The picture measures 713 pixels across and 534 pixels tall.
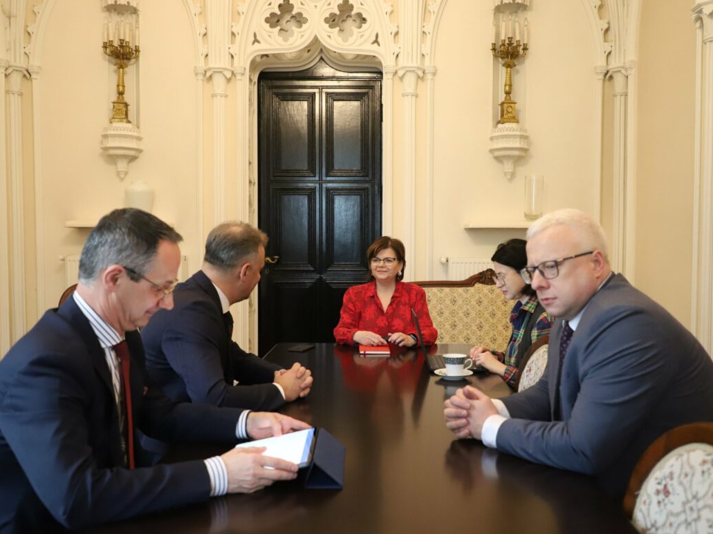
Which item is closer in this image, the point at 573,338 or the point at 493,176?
the point at 573,338

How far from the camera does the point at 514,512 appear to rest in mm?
1453

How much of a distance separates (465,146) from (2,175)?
3.66 metres

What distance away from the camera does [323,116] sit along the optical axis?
6101 mm

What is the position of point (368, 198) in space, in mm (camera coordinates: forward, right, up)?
(6113, 101, 584)

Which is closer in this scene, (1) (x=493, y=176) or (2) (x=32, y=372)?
(2) (x=32, y=372)

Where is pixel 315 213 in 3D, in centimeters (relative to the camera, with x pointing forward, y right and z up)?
(614, -35, 46)

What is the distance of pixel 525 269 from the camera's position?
2.15 m

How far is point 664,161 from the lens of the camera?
4958 millimetres

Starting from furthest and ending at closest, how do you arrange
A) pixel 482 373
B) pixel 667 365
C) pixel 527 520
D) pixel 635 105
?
pixel 635 105 → pixel 482 373 → pixel 667 365 → pixel 527 520

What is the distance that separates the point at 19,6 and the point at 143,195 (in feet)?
5.77

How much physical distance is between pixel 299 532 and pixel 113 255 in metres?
0.75

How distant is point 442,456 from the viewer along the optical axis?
1841 mm

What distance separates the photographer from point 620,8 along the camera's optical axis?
5.41 m

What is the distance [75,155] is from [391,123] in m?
2.57

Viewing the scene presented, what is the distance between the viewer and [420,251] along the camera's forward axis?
18.9ft

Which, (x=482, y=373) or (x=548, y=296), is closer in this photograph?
(x=548, y=296)

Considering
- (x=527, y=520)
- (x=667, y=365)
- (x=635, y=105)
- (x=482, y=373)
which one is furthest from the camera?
(x=635, y=105)

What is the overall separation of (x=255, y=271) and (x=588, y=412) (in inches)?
55.7

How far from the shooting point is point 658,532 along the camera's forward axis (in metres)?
1.41

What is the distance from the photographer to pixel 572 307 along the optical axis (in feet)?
6.63

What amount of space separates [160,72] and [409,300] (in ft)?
9.84

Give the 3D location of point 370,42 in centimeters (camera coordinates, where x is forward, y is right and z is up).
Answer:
(574, 11, 180)
